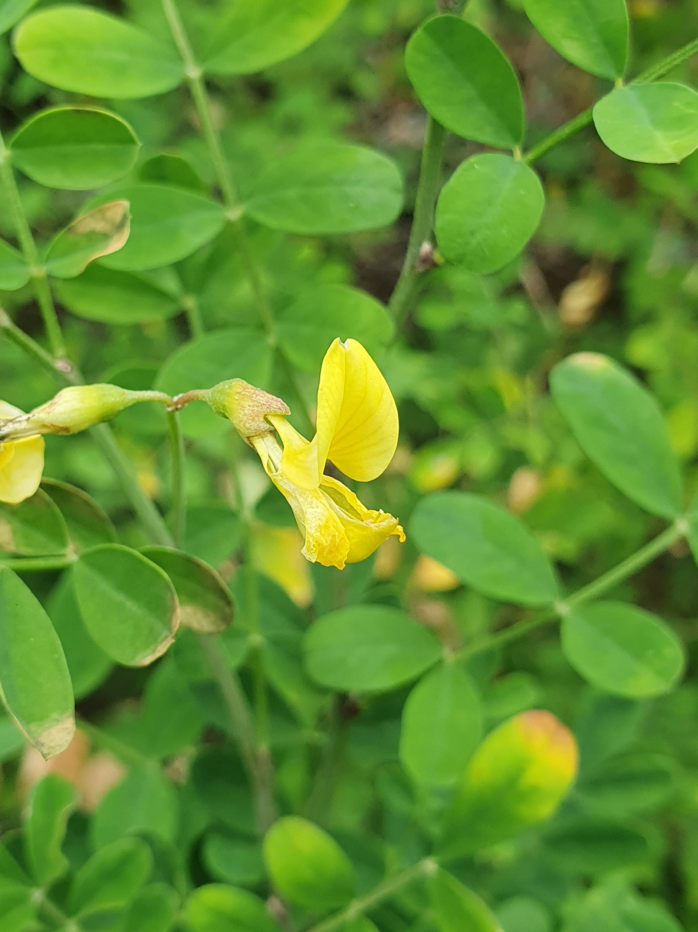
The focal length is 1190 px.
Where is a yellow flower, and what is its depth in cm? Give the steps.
Pixel: (345, 447)
Edge pixels: (326, 565), (346, 341)
Span in pixels = sqrt((346 - 326)^2 + (565 - 341)^2) = 225 px
Real span: about 1.9 cm
Distance = focal length * real span / span in pixels = 1190 * 1.9 / 225 = 10.0 cm
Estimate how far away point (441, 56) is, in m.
0.118
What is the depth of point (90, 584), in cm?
11.8
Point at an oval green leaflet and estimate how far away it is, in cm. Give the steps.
Pixel: (619, 429)
Edge pixels: (568, 356), (676, 515)
Span in pixels = sqrt((676 - 568)^2 + (515 - 356)^2) = 192 px
Real span: about 2.4 cm
Distance = focal length * real span / span in pixels = 1190 * 2.4 / 192 = 14.9 cm
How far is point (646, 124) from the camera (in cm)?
11.1
